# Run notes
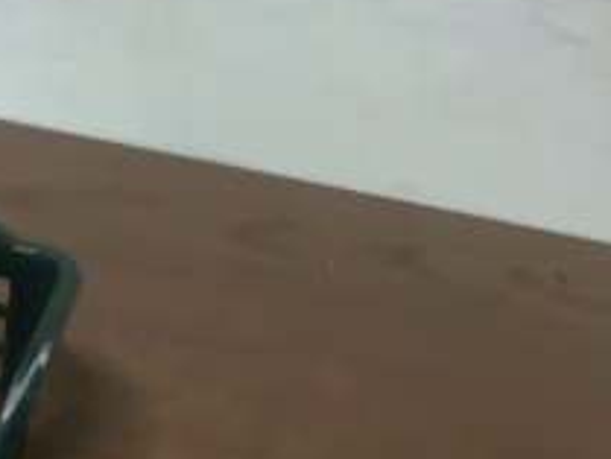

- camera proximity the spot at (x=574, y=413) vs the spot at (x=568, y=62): The spot at (x=574, y=413).
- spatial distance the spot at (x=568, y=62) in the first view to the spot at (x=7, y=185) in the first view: 34.3 cm.
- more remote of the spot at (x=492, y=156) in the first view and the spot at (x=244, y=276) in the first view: The spot at (x=492, y=156) in the first view.
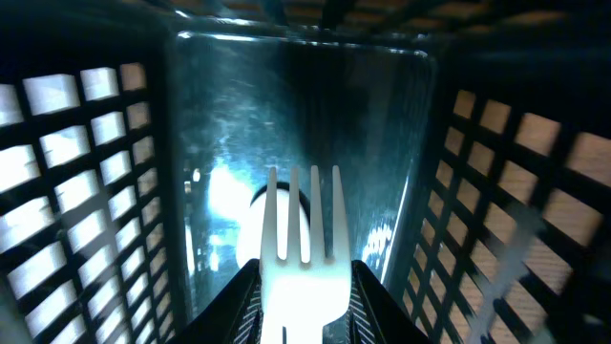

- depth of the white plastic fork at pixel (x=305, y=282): 8.7 cm.
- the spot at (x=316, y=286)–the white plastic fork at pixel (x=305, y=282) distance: 0.3 cm.
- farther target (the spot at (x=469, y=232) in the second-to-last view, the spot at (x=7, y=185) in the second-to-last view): The spot at (x=469, y=232) in the second-to-last view.
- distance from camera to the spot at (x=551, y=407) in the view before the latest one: 45.9 cm.
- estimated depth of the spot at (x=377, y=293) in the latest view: 7.4 cm.
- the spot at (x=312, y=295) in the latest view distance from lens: 8.8 cm.
